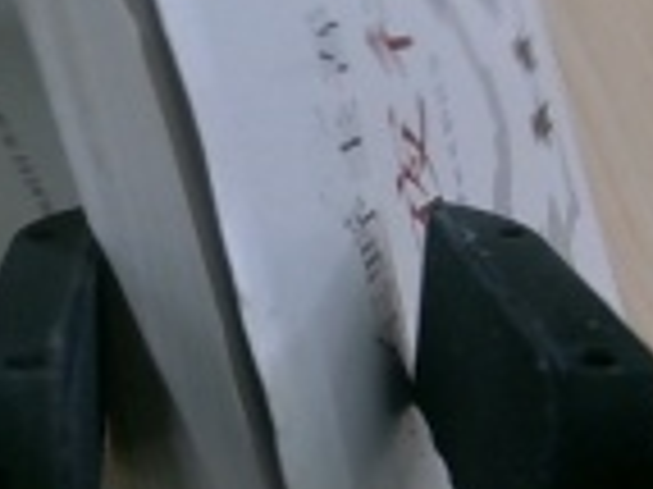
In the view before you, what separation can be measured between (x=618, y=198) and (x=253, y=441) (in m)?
0.26

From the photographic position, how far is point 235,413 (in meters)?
0.09

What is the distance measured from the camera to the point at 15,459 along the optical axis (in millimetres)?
71

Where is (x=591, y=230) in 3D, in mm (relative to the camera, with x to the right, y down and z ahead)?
(78, -4, 314)

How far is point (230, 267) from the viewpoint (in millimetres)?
85

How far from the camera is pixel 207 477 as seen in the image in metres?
0.09

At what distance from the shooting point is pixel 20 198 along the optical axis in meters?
0.13

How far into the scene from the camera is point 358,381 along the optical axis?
10.2 cm

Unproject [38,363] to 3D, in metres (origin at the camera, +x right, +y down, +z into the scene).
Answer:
(-0.021, 0.009, 0.072)

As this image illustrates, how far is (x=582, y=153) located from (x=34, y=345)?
0.915 feet

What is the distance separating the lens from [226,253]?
3.34 inches

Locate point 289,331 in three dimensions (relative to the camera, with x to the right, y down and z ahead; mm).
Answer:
(-4, 8, 91)

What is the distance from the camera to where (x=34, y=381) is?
0.230ft

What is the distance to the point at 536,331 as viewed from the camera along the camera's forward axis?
0.08m
